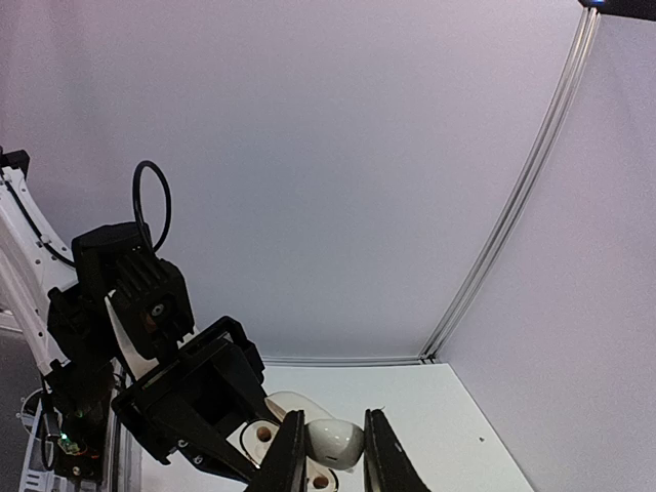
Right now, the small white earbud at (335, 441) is 1.4cm from the gripper tips.
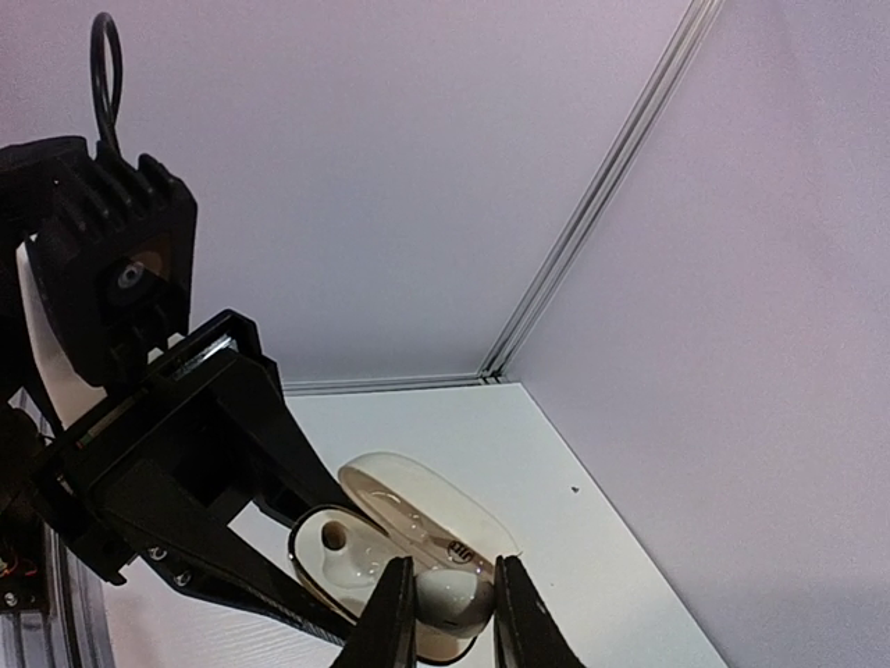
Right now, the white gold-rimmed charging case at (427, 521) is 1.7cm from the gripper tips.
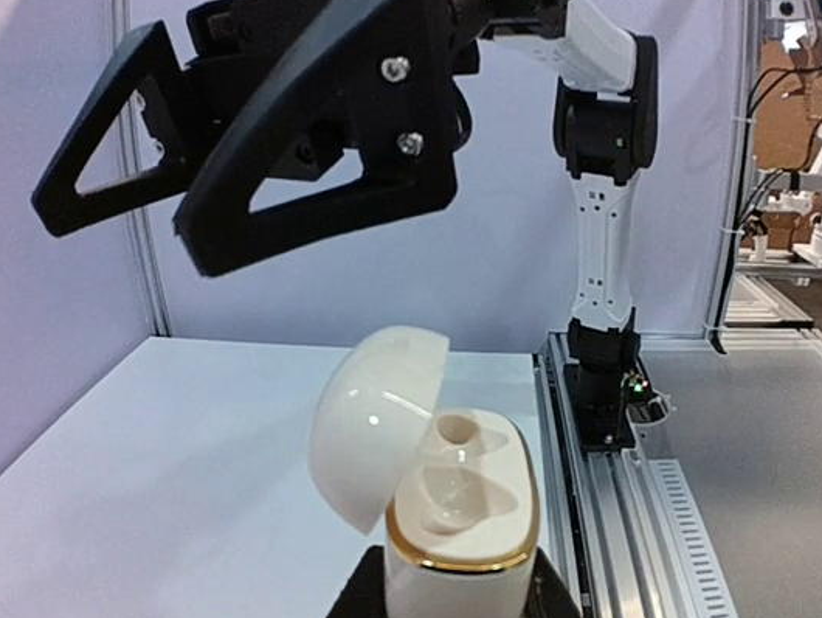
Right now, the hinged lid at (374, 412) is 4.2cm from the gripper tips.
